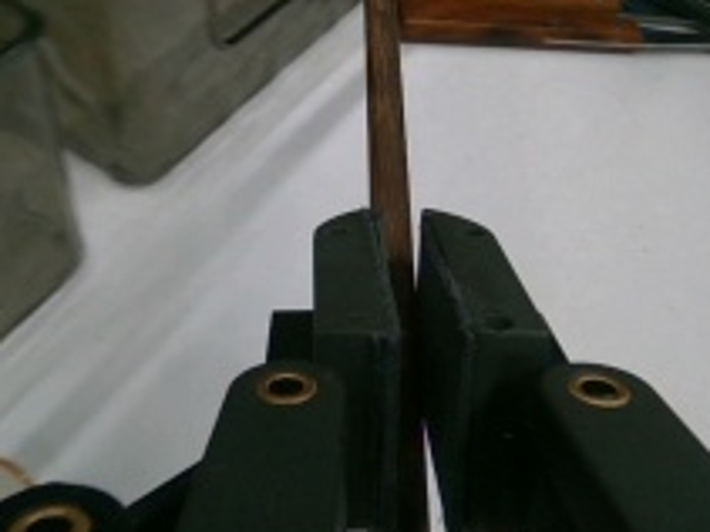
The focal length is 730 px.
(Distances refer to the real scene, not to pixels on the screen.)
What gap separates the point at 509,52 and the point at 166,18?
148 mm

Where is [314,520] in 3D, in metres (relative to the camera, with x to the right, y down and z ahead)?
(-0.003, 0.019, 0.055)

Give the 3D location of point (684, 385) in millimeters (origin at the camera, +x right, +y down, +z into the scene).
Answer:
(90, 33, 205)

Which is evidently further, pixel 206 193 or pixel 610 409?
pixel 206 193

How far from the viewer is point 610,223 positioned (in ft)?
0.77

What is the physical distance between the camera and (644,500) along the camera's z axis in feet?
0.19

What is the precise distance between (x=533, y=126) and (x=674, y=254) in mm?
64

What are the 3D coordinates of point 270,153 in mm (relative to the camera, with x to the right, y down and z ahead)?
(-27, -36, 231)

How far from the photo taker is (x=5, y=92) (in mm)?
137

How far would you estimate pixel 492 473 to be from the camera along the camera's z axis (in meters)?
0.08

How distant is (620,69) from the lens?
11.11 inches

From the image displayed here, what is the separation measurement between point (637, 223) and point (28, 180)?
7.12 inches

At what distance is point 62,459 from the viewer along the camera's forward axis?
0.17 metres

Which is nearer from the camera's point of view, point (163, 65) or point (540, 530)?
point (540, 530)

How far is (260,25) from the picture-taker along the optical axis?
0.22 meters

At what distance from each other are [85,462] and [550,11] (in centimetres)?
23.0

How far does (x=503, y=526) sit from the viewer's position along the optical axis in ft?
0.26

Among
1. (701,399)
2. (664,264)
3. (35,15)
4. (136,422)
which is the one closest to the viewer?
(35,15)

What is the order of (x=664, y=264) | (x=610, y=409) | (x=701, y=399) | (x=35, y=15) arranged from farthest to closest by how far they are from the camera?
(x=664, y=264) > (x=701, y=399) > (x=35, y=15) > (x=610, y=409)

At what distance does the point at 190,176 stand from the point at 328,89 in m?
0.06

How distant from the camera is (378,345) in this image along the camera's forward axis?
0.244 feet

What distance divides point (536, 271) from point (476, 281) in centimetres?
14.1

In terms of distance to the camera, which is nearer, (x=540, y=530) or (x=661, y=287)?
(x=540, y=530)
